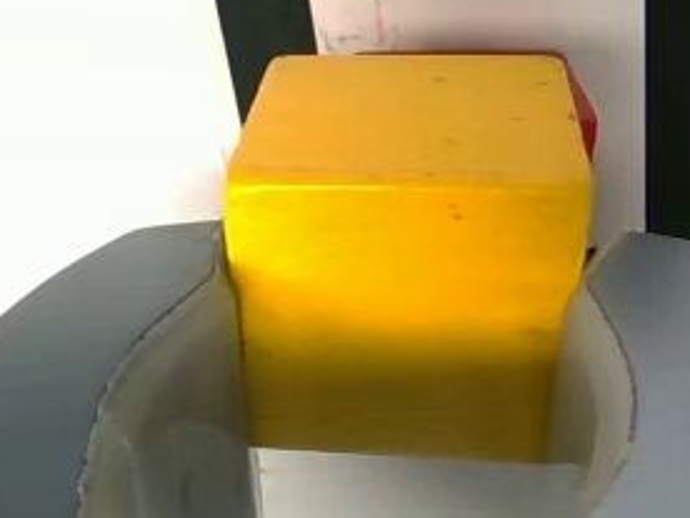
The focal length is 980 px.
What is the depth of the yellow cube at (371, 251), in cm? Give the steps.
Actual span ≈ 3.9 cm
Edges: (226, 247), (586, 259)
Span in the image = √((586 − 226)² + (259 − 247)²) = 360 px
Depth = focal length × actual span ÷ span in the image = 980 × 3.9 ÷ 360 = 10.6 cm
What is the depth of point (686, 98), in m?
0.188
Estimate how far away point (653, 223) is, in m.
0.202
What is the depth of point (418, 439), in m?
0.117
